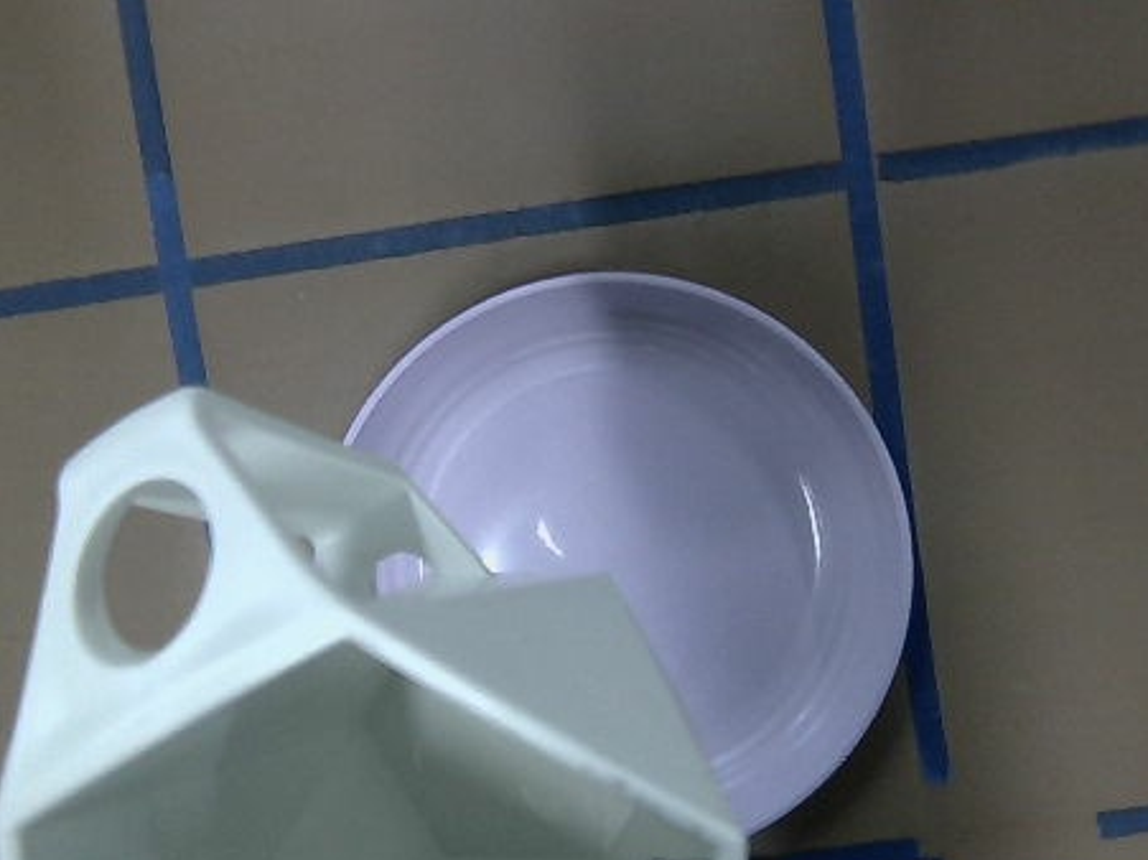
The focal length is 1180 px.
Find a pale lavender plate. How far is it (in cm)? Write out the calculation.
Position in the image: (635, 428)
Edges: (486, 303), (884, 690)
Size in pixels = √((884 - 486)² + (690 - 303)²) = 555 px
Physical size ≈ 18.6 cm
Depth = focal length × physical size / size in pixels = 1180 × 18.6 / 555 = 39.5 cm
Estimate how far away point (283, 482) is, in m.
0.173
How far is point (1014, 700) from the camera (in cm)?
42.0
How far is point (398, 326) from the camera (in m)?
0.412
